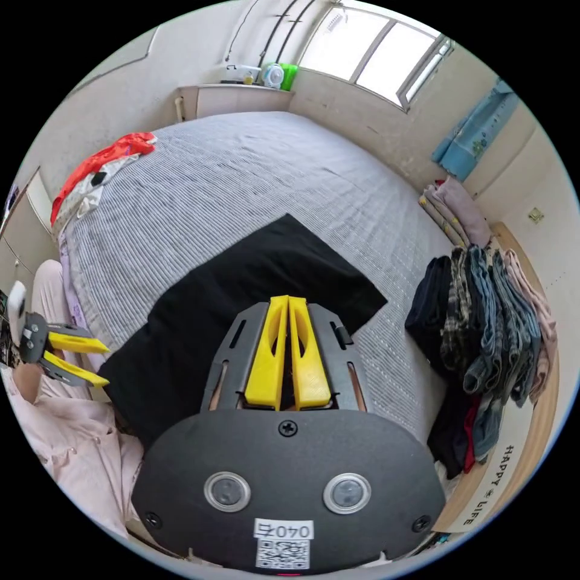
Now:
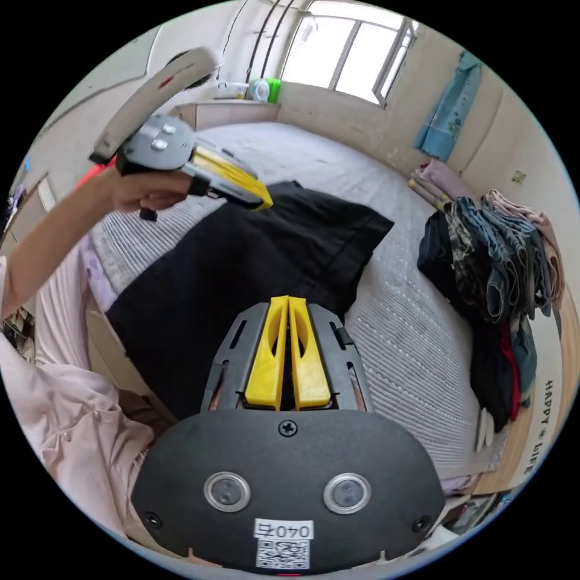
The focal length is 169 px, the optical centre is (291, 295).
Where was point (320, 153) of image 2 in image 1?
[328, 157]
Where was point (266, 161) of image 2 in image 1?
[261, 170]
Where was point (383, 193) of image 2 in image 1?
[389, 216]
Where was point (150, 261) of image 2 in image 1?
[124, 326]
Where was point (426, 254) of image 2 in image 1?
[419, 312]
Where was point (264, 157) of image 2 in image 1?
[261, 164]
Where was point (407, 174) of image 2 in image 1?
[419, 188]
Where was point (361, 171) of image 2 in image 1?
[370, 185]
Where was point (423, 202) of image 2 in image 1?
[431, 226]
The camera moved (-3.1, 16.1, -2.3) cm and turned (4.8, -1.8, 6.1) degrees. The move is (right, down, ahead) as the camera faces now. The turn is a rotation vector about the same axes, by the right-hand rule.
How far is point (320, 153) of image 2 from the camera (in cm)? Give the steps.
Match in image 1: (328, 157)
Lens distortion: too large to triangulate
Depth by eye ≈ 80.0 cm
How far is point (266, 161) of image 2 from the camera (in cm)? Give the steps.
Match in image 1: (261, 170)
Lens distortion: too large to triangulate
Depth by eye ≈ 54.7 cm
